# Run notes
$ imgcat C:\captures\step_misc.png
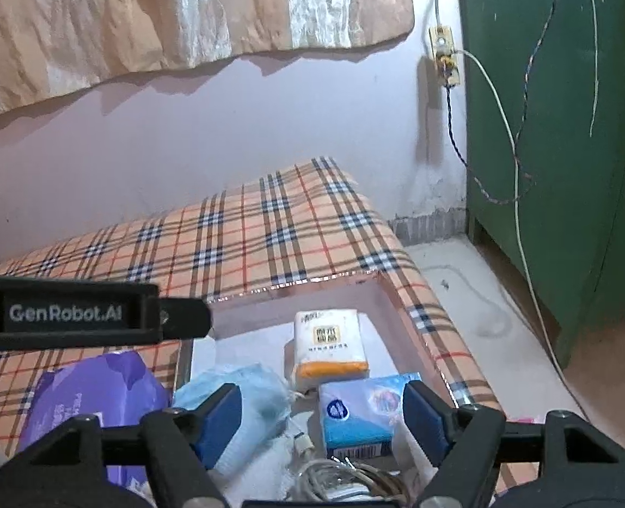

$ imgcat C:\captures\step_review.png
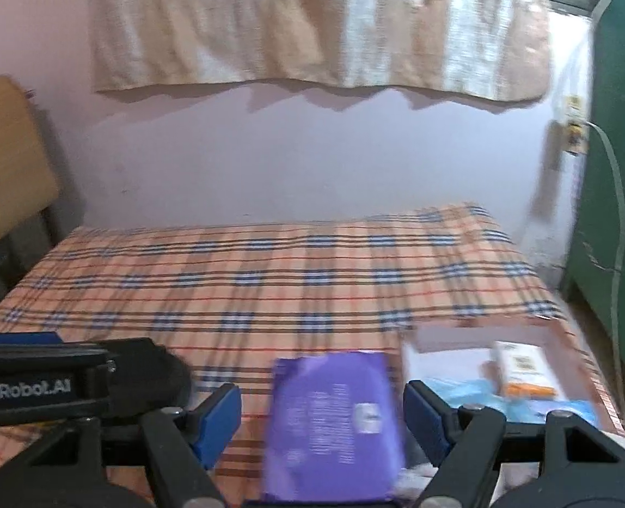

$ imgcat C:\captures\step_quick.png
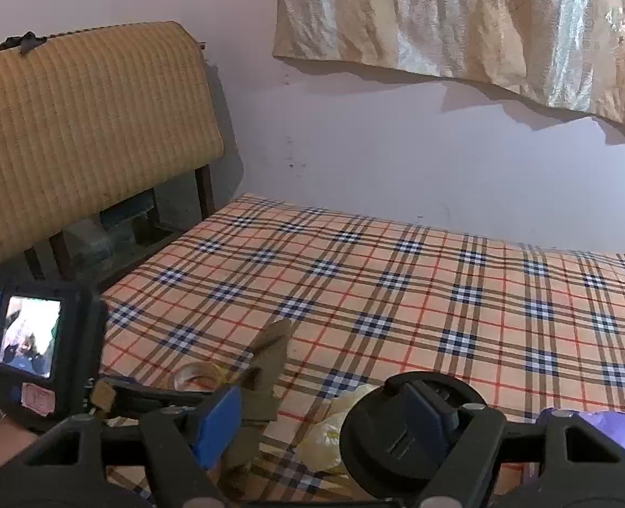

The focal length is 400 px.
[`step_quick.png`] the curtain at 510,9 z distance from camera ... 76.0 centimeters
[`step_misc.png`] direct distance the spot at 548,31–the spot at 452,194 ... 66.5 centimeters
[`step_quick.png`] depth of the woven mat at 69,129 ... 75.5 centimeters
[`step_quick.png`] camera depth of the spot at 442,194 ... 106.7 centimeters
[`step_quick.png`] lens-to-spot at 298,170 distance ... 123.4 centimeters
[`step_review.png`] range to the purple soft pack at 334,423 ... 26.6 centimeters
